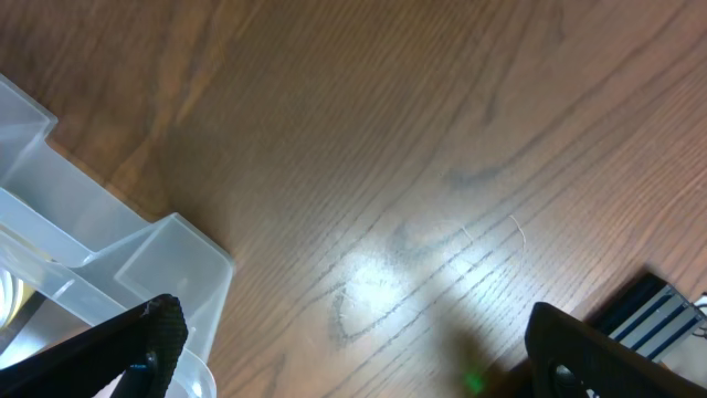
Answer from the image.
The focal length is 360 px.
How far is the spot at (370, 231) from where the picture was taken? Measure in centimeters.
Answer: 29.0 cm
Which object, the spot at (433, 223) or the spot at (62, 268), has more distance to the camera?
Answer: the spot at (433, 223)
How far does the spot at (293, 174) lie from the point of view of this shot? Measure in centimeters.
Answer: 27.4 cm
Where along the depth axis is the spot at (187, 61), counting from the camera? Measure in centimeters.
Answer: 24.8 cm
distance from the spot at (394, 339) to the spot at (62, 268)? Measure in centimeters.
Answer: 25.4 cm
